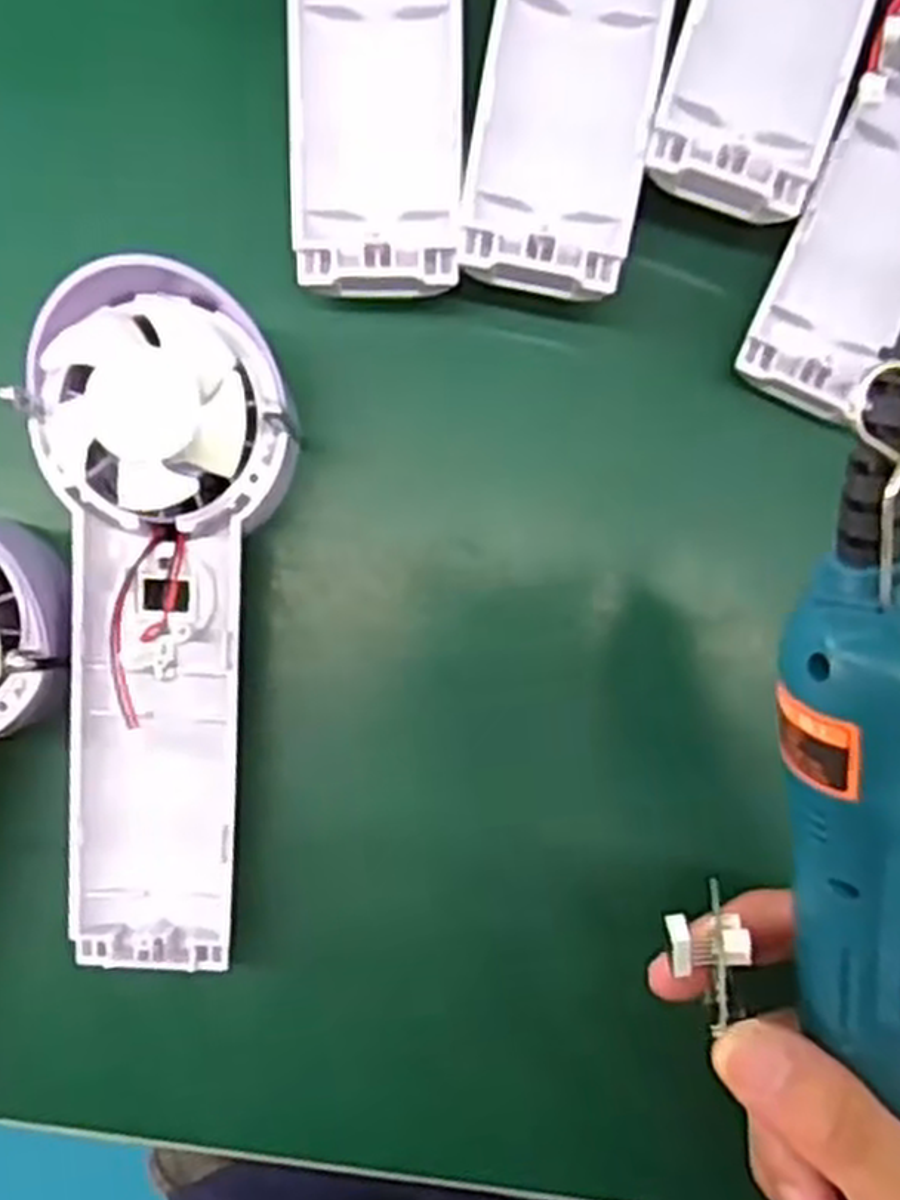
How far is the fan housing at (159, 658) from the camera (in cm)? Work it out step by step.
Endpoints: (136, 255), (213, 973)
Actual size ≈ 19.1 cm
Size in the image = sqrt((213 - 136)^2 + (973 - 255)^2) = 722 px
Focal length ≈ 1140 px
Distance = focal length * actual size / size in the image = 1140 * 19.1 / 722 = 30.2 cm
